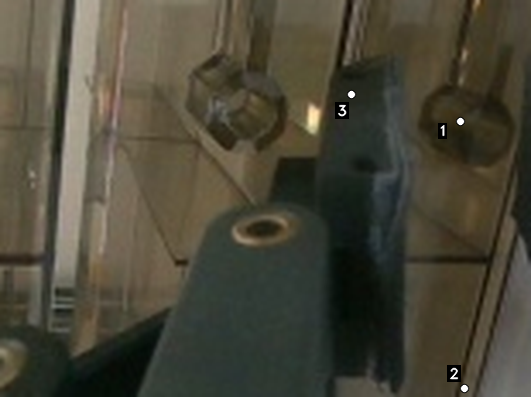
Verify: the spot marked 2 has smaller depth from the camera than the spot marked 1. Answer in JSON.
{"estimate": false}
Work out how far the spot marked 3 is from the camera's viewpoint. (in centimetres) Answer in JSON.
{"estimate_cm": 8.6}
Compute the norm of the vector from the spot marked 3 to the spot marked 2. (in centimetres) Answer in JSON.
{"estimate_cm": 6.4}
